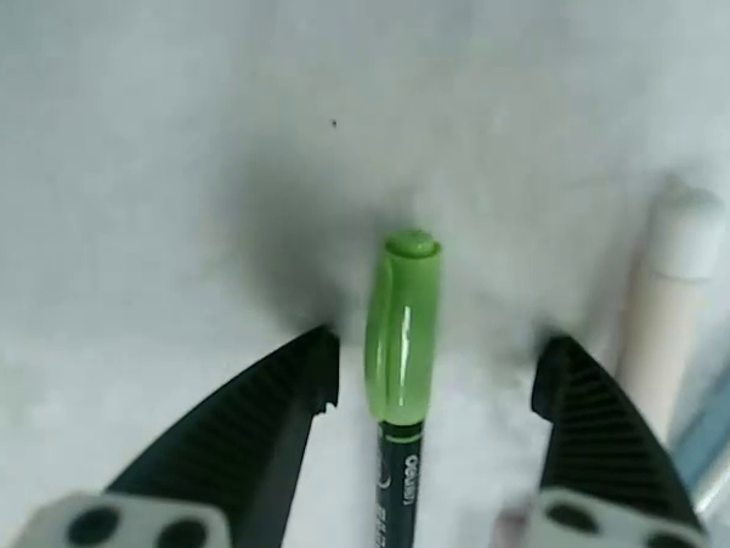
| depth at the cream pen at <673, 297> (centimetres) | 13 |
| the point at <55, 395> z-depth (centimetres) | 15 |
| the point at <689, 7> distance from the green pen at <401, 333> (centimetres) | 9 |
